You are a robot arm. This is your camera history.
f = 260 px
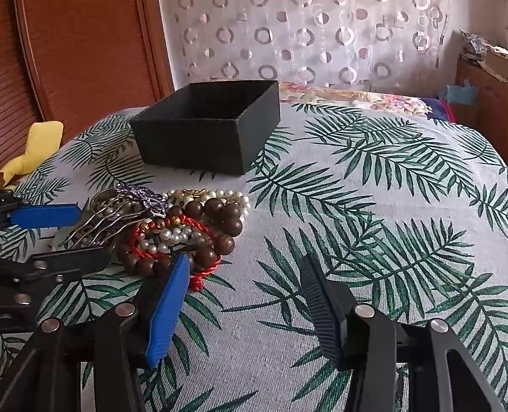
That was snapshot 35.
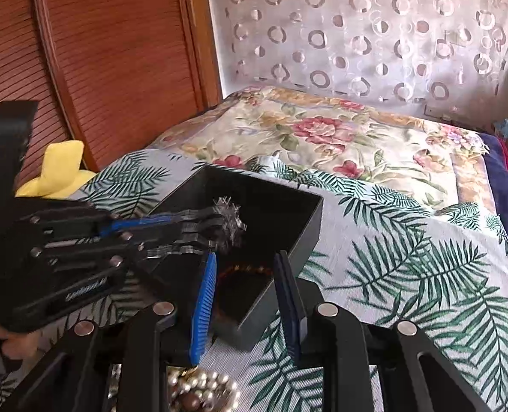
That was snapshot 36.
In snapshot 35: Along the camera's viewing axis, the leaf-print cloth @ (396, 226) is 17.7 centimeters out.
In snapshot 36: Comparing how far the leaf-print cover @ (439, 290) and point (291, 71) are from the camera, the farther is point (291, 71).
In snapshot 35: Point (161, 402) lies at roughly 10.2 centimeters from the camera.
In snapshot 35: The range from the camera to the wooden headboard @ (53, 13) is 56.0 centimeters.
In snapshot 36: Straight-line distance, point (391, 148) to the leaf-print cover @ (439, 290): 85.2 centimeters.
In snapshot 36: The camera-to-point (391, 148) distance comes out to 89.9 centimeters.
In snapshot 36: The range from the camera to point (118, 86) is 85.7 centimeters.
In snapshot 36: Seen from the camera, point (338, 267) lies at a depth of 22.6 centimeters.
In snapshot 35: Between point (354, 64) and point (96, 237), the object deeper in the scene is point (354, 64).
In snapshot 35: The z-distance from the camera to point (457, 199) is 18.7 centimeters.
